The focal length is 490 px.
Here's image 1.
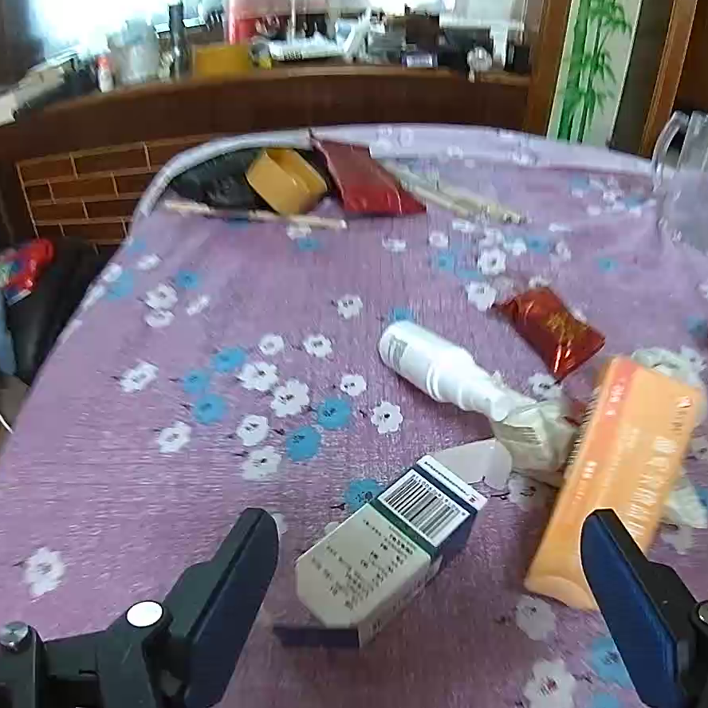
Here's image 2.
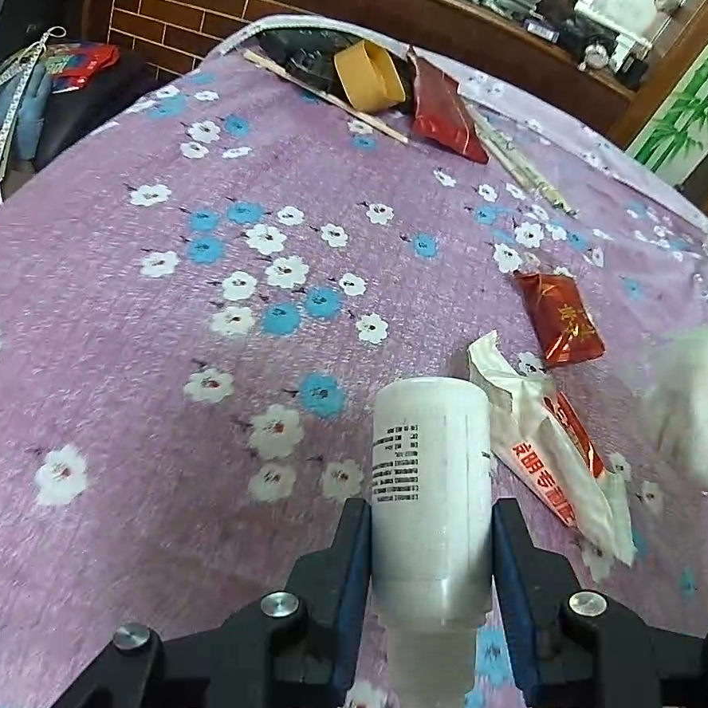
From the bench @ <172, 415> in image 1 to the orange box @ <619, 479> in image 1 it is nine inches.
